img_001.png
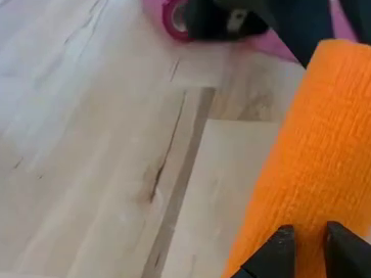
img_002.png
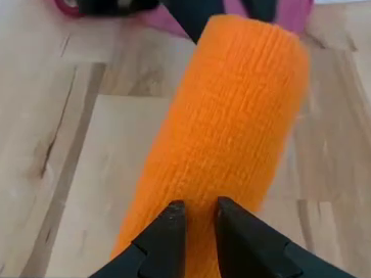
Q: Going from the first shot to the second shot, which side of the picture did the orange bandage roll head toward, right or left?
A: left
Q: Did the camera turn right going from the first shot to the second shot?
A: yes
